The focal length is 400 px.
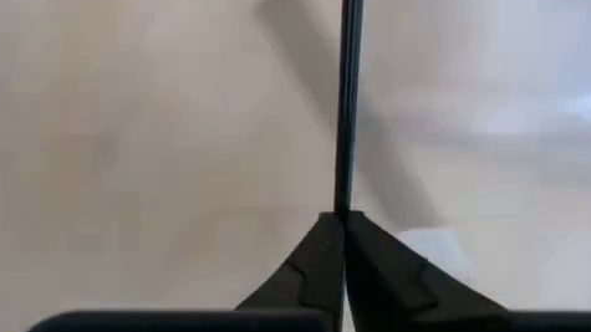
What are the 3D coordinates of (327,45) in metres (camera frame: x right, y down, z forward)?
(0.011, -0.042, 0.138)

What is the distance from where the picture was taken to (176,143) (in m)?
0.12

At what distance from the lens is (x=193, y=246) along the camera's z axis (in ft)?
0.41

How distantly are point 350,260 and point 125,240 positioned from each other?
0.07 m

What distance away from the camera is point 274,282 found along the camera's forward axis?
0.07 m

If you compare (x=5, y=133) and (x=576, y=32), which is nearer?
(x=5, y=133)

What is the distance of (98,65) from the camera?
0.354 ft

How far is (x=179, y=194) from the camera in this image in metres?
0.12

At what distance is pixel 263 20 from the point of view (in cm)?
12.7

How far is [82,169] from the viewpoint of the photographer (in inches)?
4.30

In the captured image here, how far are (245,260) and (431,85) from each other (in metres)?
0.10

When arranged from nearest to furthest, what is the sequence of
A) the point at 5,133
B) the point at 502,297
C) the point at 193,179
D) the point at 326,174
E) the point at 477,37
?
the point at 5,133 < the point at 193,179 < the point at 326,174 < the point at 477,37 < the point at 502,297

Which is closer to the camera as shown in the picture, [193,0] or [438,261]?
[193,0]

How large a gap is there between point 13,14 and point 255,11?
64 mm

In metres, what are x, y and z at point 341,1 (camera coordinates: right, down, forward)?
(0.016, -0.056, 0.137)

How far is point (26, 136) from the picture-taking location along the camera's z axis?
10.3 cm

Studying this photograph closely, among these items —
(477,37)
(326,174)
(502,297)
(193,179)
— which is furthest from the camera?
(502,297)

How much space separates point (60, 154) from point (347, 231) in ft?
0.25

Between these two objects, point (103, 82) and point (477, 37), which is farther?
point (477, 37)

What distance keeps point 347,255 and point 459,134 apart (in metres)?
0.11

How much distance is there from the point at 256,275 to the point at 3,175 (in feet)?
0.25

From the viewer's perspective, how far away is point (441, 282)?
6.7 centimetres

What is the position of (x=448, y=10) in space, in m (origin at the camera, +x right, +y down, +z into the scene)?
(0.062, -0.063, 0.162)
